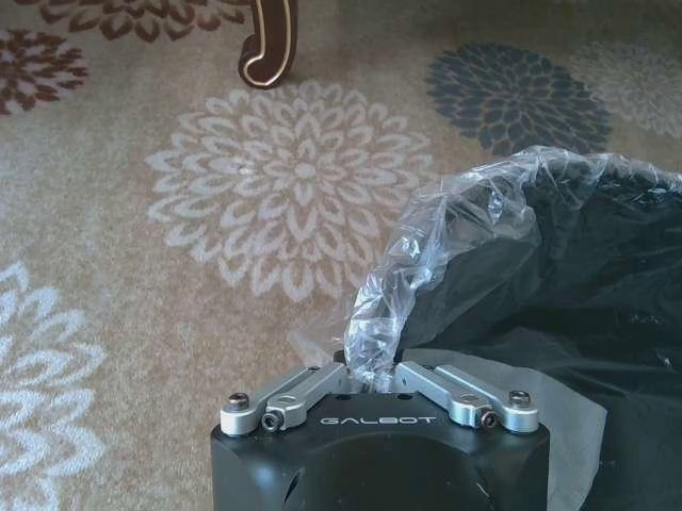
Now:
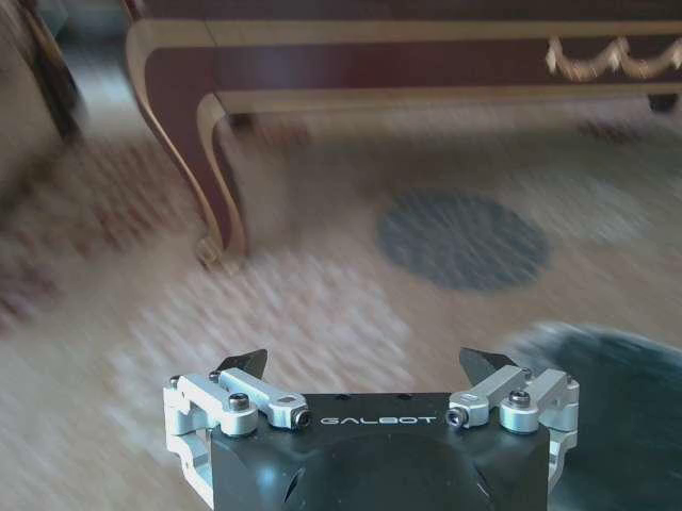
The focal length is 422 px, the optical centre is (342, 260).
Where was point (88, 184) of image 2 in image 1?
out of view
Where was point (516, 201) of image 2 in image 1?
[586, 73]
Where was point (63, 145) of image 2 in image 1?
out of view
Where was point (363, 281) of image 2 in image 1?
[410, 128]
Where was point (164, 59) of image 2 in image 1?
out of view
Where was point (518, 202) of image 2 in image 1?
[588, 75]
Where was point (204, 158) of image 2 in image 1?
out of view
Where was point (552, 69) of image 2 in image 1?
out of view
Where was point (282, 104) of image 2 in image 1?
out of view
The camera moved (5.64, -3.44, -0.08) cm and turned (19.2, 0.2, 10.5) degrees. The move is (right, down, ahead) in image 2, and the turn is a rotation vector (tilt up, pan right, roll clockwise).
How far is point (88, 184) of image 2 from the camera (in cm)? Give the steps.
Match in image 1: out of view, so can't triangulate
Estimated depth ≈ 110.1 cm
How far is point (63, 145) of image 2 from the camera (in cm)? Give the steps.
Match in image 1: out of view, so can't triangulate
Estimated depth ≈ 117.7 cm
